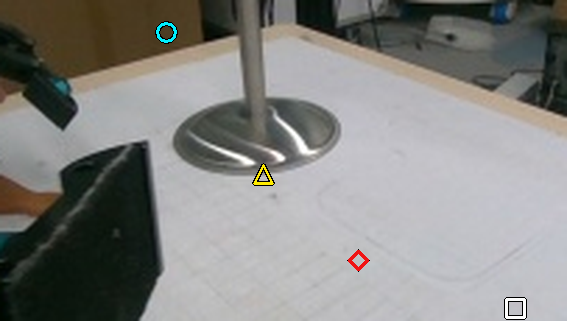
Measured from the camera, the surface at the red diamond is 387 mm away.
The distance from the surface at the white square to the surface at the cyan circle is 1918 mm.
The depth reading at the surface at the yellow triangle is 490 mm.
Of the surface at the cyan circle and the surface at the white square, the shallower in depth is the surface at the white square.
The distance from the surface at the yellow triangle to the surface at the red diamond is 132 mm.
